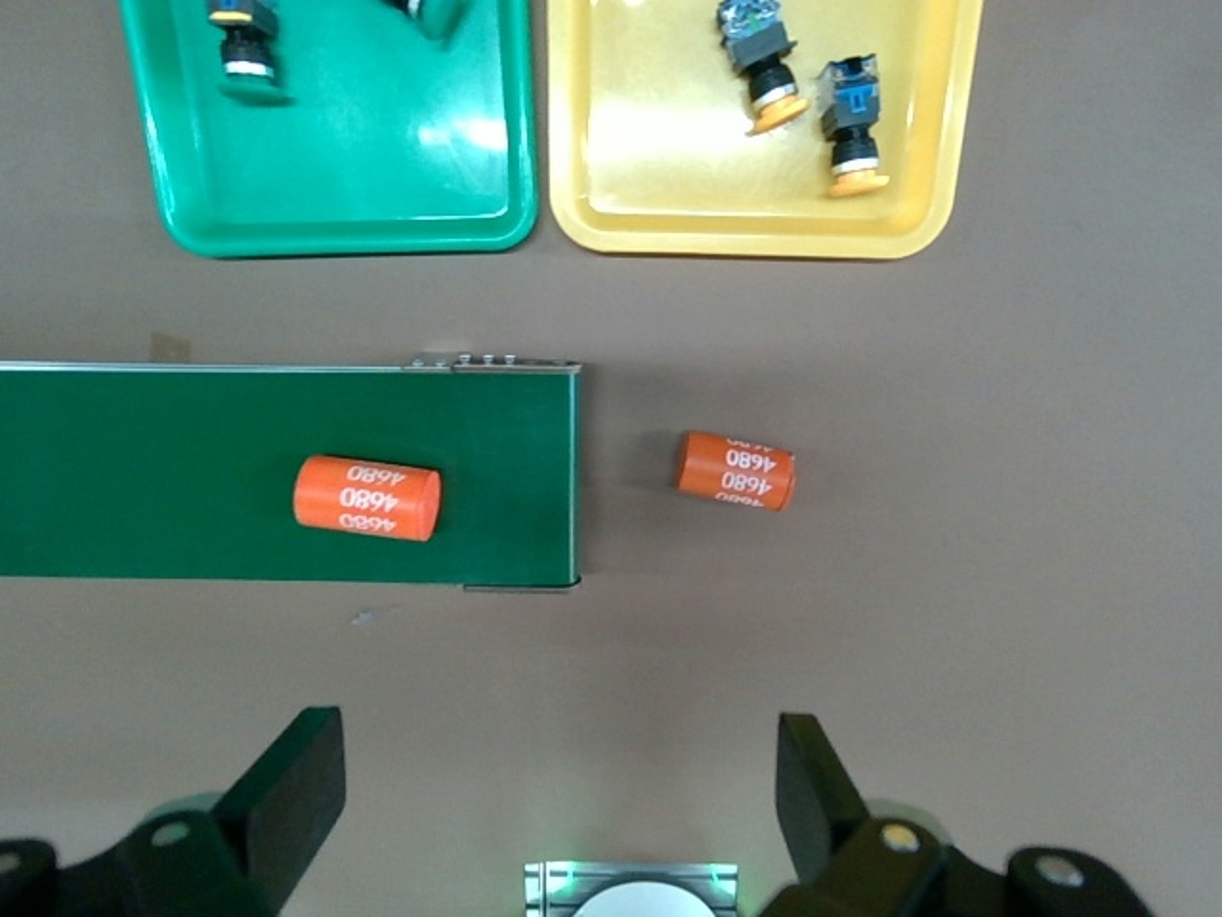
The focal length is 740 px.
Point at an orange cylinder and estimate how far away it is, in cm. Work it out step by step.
Pixel: (346, 495)
Opposite edges: (294, 487), (438, 507)
Size in pixels = √((438 - 294)² + (507 - 487)²) = 145 px
Real size ≈ 9.1 cm
Depth = focal length × real size / size in pixels = 740 × 9.1 / 145 = 46.4 cm
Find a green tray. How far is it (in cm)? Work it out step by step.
Pixel: (396, 148)
Opposite edges: (146, 128), (533, 128)
Size in pixels = 533 - 146 = 387 px
Real size ≈ 25.1 cm
Depth = focal length × real size / size in pixels = 740 × 25.1 / 387 = 48.0 cm
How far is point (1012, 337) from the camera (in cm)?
53.3
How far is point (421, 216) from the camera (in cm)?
51.1
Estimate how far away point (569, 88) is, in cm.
46.6
